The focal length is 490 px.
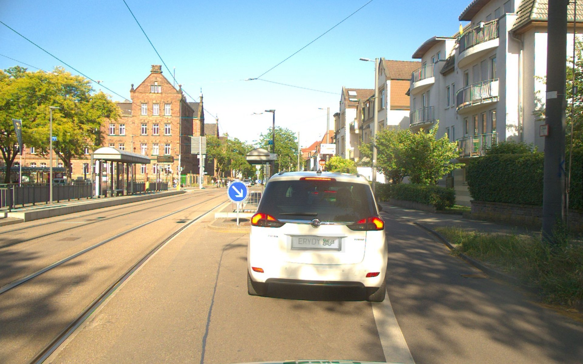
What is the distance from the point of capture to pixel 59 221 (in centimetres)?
1799

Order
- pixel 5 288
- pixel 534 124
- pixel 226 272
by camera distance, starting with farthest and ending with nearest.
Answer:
pixel 534 124 → pixel 226 272 → pixel 5 288

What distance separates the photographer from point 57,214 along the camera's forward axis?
64.6 ft

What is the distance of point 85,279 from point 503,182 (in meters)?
13.8

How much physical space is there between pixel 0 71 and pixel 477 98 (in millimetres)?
56593

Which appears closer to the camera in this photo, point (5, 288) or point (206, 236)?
point (5, 288)

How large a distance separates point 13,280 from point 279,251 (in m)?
4.52

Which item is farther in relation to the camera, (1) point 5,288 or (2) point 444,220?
(2) point 444,220

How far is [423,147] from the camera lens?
2861cm

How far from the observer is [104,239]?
41.6 ft

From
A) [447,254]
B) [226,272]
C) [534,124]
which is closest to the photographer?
[226,272]

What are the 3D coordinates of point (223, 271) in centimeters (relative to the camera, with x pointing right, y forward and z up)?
(-125, 835, -149)

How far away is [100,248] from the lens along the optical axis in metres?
10.9

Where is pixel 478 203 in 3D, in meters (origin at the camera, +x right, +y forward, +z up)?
(7.01, 18.84, -0.90)

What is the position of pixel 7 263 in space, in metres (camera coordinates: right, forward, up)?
(-5.24, 8.91, -1.47)

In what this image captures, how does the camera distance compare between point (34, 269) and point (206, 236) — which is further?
point (206, 236)

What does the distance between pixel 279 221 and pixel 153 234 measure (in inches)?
340

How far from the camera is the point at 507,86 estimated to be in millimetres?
24984

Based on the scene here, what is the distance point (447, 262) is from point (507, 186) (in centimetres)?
779

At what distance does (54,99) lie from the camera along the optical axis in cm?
5227

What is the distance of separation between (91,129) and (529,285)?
58766mm

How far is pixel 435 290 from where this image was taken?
283 inches

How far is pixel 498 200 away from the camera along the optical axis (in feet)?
56.7
